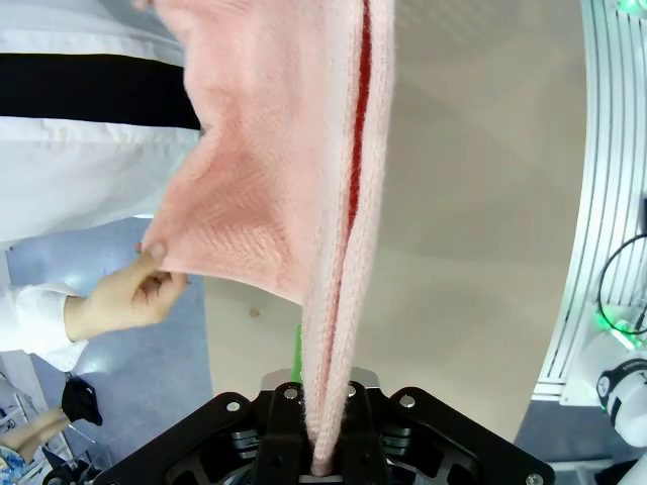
Along the viewing direction, how far away is the spot at (94, 452)?
Answer:
2.481m
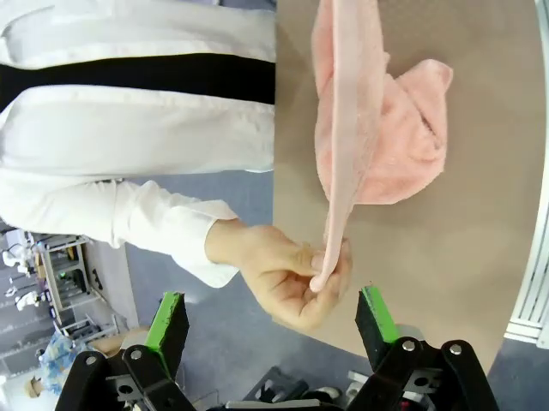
Along the viewing direction, how far away is the spot at (81, 85)?
Answer:
0.413m
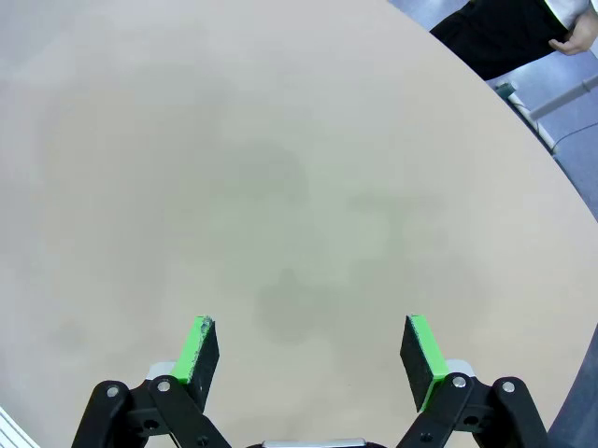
Along the viewing direction, how far away is the spot at (17, 263)?
Answer:
0.224m
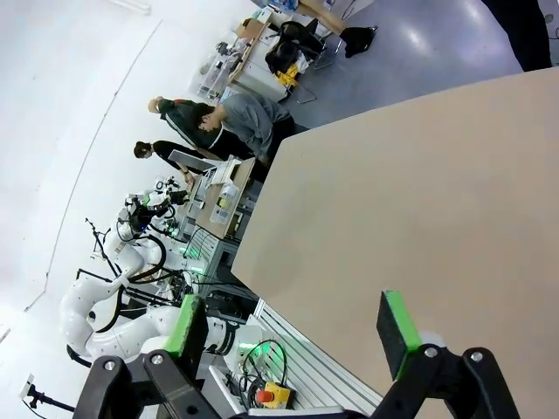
Along the viewing direction, how far away is the spot at (24, 120)?
Answer:
3.042m
